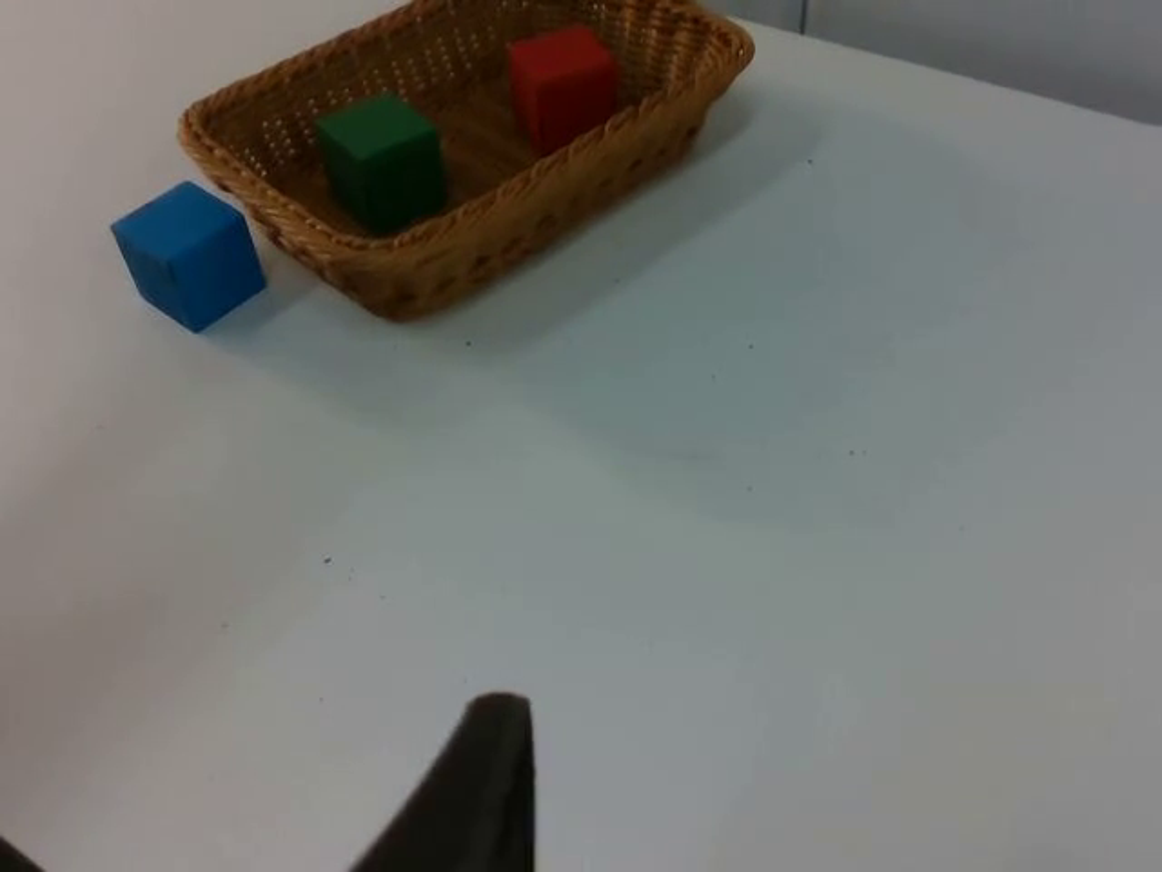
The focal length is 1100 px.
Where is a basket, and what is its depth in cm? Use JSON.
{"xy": [433, 53], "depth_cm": 68.9}
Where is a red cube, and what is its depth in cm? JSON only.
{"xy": [563, 71], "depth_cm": 62.6}
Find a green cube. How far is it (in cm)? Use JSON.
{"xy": [382, 146], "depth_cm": 58.4}
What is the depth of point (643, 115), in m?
0.589
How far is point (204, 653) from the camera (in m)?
0.459
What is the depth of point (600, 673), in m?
0.444
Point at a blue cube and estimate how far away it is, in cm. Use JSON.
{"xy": [187, 246], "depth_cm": 55.9}
